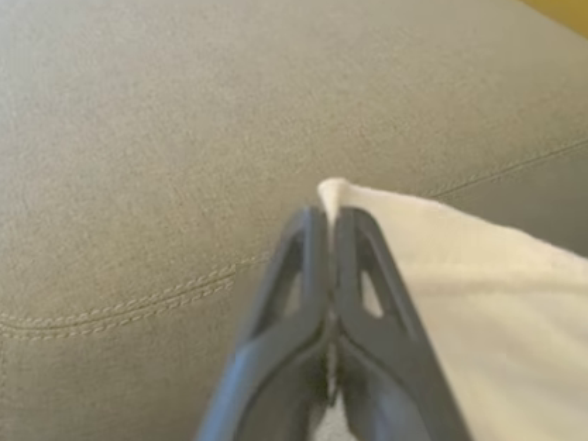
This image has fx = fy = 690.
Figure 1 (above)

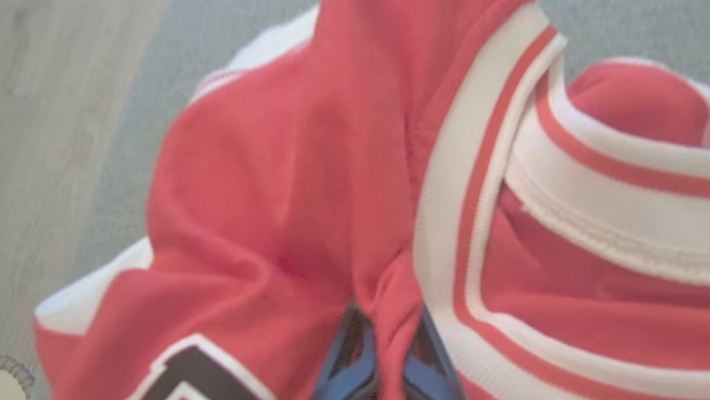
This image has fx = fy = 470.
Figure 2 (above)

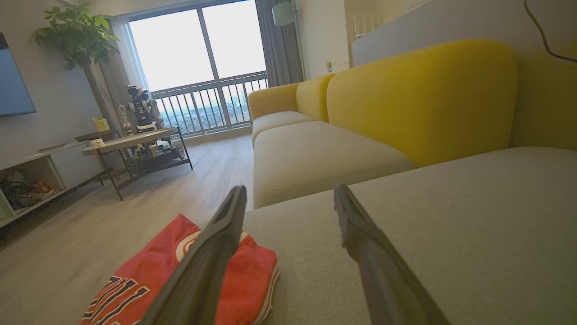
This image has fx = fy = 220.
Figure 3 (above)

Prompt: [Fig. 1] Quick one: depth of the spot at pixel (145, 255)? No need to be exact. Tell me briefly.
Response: Roughly 388 millimetres from the viewpoint.

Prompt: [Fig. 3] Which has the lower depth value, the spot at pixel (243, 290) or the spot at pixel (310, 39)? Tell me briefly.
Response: The spot at pixel (243, 290) is the nearer one.

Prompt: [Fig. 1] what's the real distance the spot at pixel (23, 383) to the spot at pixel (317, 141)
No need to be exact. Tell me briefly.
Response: Just about 218 millimetres.

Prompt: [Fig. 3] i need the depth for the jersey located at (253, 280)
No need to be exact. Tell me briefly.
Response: The depth is 260 millimetres.

